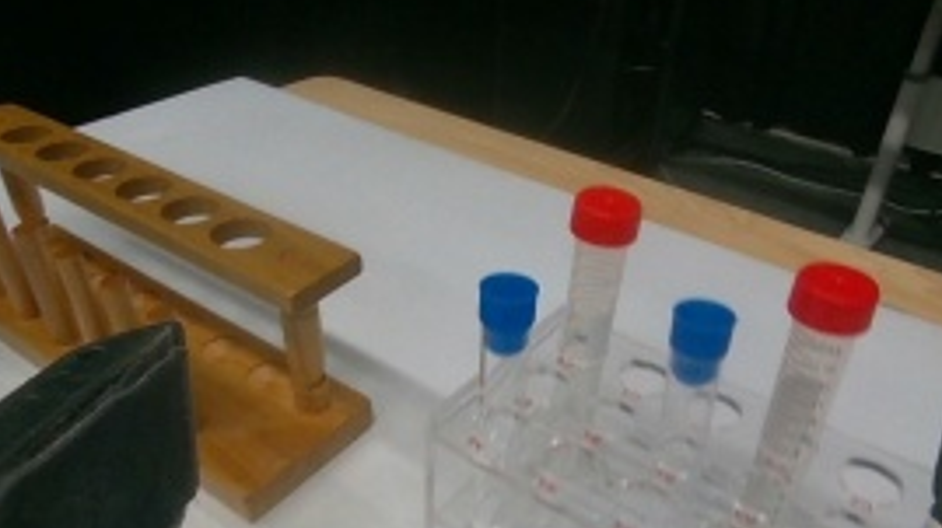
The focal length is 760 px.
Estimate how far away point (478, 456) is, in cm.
21.7
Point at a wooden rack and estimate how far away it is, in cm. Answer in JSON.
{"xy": [50, 295], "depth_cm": 32.3}
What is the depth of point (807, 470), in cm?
21.9
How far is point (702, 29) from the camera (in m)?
1.621
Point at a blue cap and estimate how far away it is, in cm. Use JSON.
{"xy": [509, 291], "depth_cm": 20.6}
